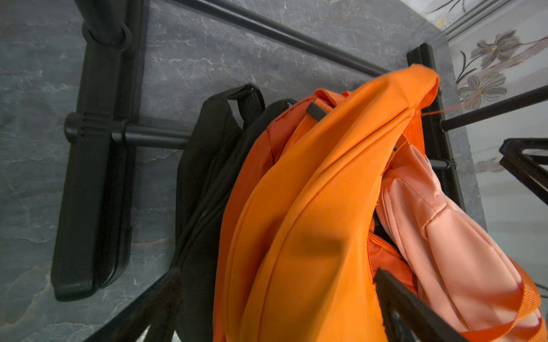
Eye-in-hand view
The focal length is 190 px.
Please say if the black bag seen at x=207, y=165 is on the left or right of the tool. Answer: left
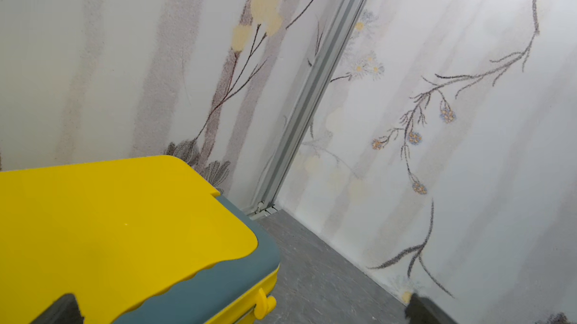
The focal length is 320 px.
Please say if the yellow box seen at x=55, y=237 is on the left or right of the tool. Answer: left
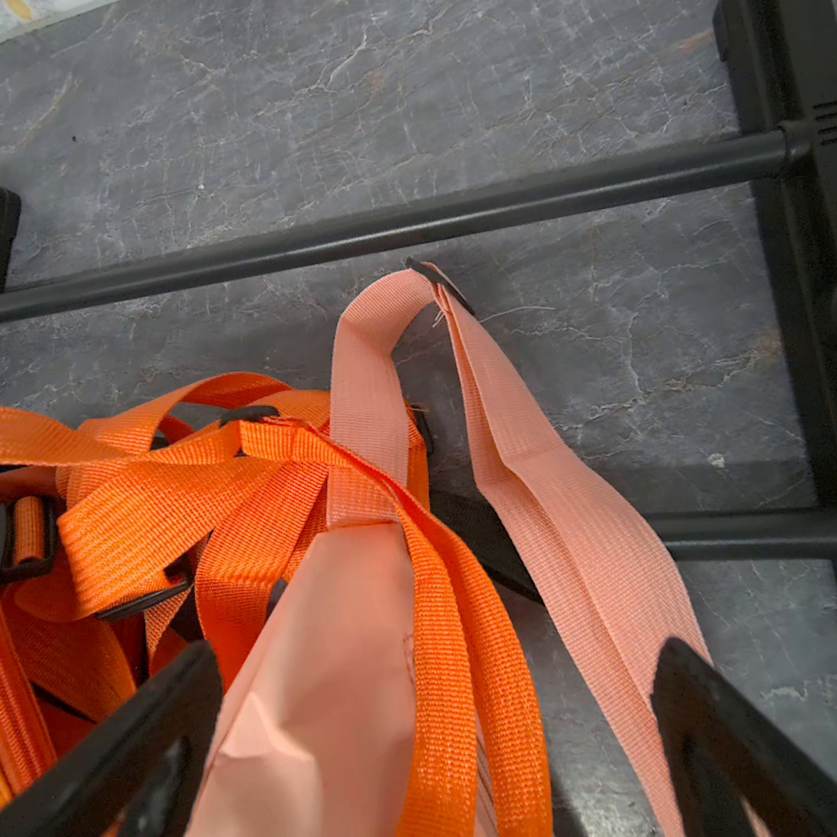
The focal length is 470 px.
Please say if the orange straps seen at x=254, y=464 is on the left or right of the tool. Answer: left
